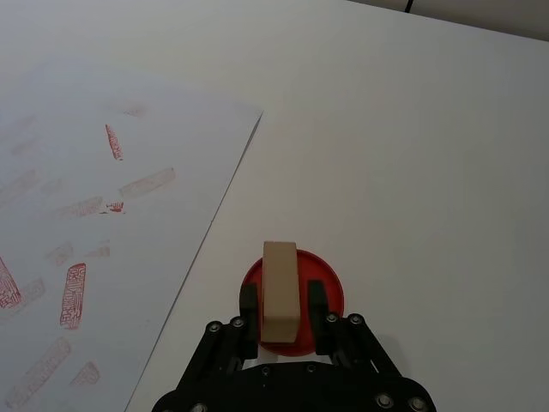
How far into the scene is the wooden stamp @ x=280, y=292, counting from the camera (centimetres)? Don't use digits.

Sixteen centimetres

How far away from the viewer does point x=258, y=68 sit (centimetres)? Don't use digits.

Twenty-nine centimetres

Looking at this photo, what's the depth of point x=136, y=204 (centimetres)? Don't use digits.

Twenty-four centimetres

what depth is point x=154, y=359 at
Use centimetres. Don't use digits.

Twenty centimetres

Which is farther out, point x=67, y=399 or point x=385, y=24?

Point x=385, y=24

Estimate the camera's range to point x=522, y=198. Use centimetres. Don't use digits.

Twenty-four centimetres

